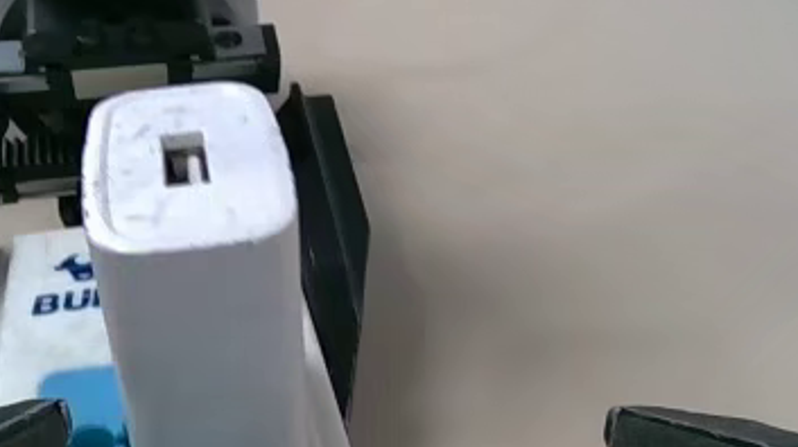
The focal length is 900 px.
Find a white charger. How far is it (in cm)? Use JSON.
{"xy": [186, 163], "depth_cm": 10.7}
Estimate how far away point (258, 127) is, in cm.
11.0
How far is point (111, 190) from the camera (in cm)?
10.4
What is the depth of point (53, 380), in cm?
14.1
